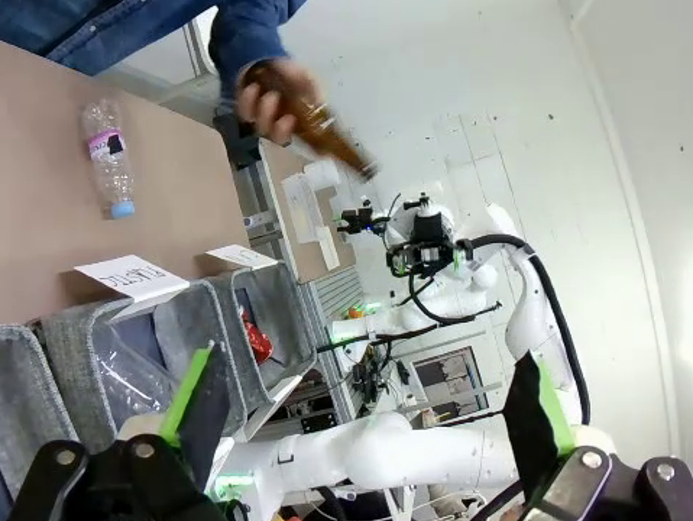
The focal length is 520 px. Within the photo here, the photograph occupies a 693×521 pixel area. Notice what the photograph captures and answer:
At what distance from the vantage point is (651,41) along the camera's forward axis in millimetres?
2096

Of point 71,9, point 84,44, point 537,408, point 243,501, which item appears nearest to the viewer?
point 537,408

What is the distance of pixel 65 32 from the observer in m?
0.605

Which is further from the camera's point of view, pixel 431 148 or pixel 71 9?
pixel 431 148

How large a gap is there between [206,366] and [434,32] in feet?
11.386

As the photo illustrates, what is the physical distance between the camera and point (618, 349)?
308.5 centimetres

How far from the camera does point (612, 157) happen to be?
2.993 meters

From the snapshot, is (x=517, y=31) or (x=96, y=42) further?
(x=517, y=31)

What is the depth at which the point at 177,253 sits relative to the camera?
0.854 meters

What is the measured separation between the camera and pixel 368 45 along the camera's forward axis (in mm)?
3204

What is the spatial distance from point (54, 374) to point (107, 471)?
0.460 meters

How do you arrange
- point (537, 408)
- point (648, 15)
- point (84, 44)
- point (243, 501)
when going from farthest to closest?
point (648, 15) > point (243, 501) > point (84, 44) > point (537, 408)

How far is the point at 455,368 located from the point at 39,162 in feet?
8.121

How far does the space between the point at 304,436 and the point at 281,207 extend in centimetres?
113.5

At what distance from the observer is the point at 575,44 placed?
2.982 metres

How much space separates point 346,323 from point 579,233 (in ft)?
6.019

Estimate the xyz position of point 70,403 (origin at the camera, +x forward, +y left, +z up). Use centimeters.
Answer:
(46.8, 27.8, -14.7)

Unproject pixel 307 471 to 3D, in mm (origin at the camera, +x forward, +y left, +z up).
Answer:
(952, 73, -404)

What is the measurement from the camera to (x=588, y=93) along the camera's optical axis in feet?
9.798

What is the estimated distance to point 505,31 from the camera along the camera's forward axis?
3.104m

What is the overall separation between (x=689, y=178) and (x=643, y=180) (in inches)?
20.37

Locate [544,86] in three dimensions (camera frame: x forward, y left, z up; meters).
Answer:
(3.071, -1.275, 1.101)

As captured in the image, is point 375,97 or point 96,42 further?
point 375,97
